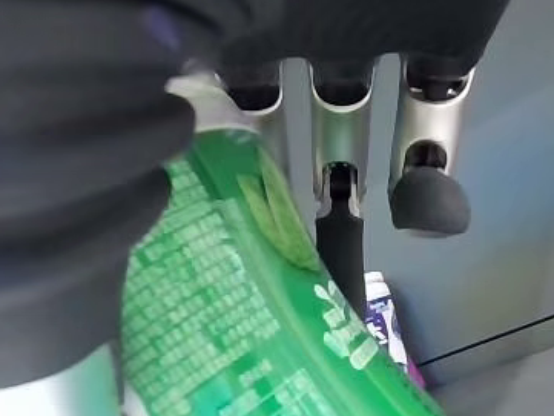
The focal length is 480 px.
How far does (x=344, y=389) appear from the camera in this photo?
89mm

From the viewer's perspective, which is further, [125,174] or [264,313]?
[264,313]

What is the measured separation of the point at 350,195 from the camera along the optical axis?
0.161 meters

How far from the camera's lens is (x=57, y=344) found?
7.1cm

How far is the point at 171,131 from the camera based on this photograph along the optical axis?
70mm

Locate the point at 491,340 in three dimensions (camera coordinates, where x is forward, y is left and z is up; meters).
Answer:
(0.306, -0.143, -0.088)

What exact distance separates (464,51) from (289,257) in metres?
0.054

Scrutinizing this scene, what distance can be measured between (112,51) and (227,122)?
4.9cm

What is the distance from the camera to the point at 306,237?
0.347ft

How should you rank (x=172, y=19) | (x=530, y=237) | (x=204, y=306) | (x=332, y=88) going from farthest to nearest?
(x=530, y=237) → (x=332, y=88) → (x=204, y=306) → (x=172, y=19)

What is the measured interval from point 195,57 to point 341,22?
25 mm

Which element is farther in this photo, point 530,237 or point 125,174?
point 530,237

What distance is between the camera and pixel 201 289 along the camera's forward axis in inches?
3.65

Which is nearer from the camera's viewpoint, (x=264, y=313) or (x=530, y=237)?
(x=264, y=313)

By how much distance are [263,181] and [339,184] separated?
6.0 cm

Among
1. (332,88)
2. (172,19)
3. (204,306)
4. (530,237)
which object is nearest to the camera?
(172,19)

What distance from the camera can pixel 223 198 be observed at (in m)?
0.099

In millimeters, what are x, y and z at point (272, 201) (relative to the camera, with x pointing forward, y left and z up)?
(104, 1, 1)

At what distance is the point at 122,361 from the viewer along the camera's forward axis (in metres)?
0.090

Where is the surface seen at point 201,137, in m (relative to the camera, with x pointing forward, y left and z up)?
(0.105, 0.016, 0.015)

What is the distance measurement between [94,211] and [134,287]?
0.030 metres

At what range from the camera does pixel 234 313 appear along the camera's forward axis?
9.2cm

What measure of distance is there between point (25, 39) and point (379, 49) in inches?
2.31
